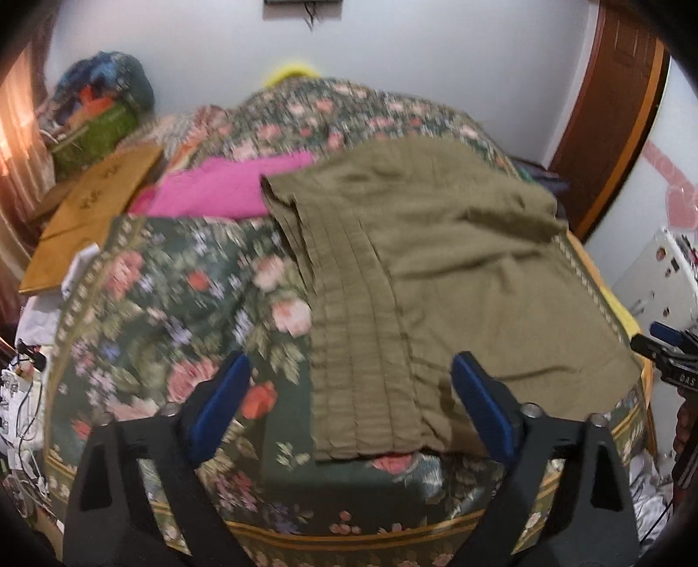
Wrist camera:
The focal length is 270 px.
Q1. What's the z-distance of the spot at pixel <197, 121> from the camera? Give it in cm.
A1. 74.0

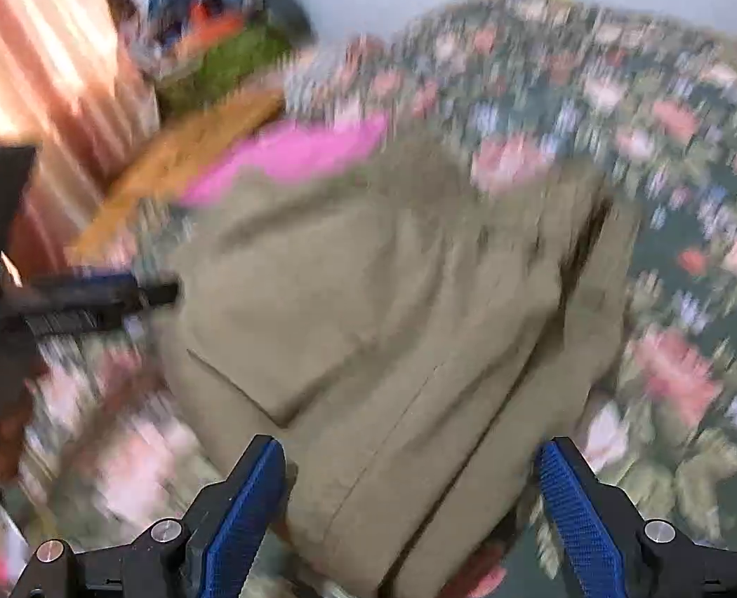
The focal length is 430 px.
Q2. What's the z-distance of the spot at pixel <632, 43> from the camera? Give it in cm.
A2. 40.2

